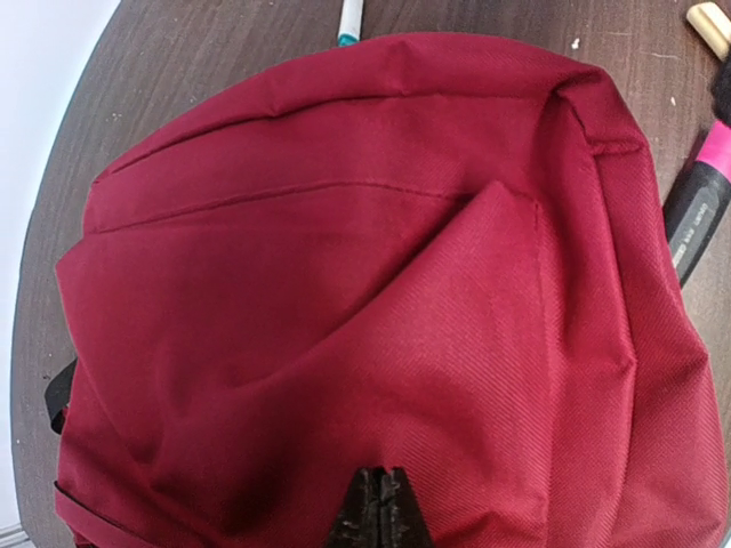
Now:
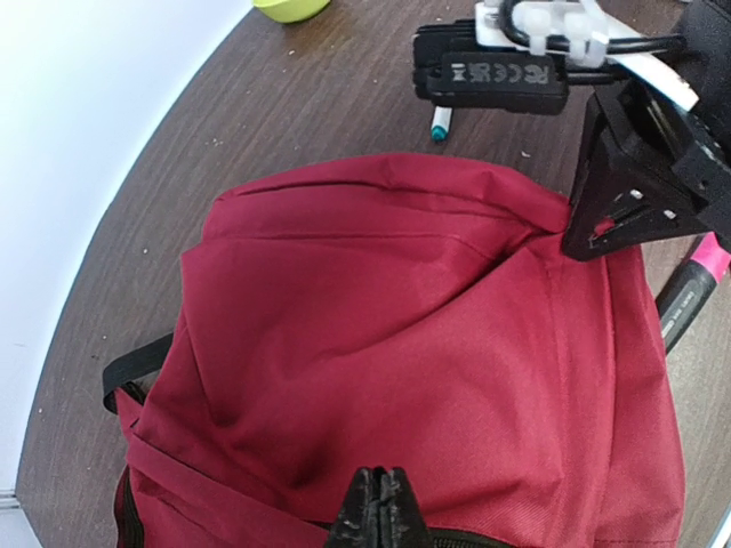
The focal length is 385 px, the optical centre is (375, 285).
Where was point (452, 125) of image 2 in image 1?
[365, 31]
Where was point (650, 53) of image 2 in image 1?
moved
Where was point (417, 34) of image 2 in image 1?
moved
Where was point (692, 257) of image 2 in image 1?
[699, 157]
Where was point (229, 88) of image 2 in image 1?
[124, 54]
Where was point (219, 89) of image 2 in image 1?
[115, 58]
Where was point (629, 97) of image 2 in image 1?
moved
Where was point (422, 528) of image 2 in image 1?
on the gripper
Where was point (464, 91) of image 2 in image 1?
moved
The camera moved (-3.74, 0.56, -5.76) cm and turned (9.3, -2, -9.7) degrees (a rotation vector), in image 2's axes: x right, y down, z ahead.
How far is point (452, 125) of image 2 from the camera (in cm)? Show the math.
In image 1: (365, 31)
Lens distortion: too large to triangulate
Depth ~ 29.1 cm
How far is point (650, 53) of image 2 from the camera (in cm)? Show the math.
In image 1: it moved, so can't triangulate
Depth ~ 9.0 cm
